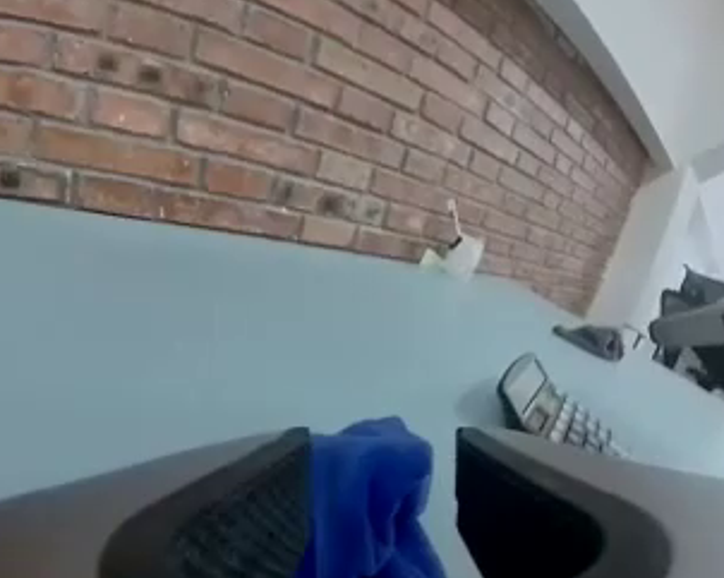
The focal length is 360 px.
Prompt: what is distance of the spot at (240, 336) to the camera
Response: Approximately 31.4 cm

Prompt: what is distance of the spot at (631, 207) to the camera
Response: Approximately 142.4 cm

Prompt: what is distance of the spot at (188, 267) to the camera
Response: Approximately 40.6 cm

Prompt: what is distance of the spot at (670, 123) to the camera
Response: Approximately 104.2 cm

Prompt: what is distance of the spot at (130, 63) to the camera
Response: Approximately 39.1 cm

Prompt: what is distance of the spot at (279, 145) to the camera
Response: Approximately 55.4 cm

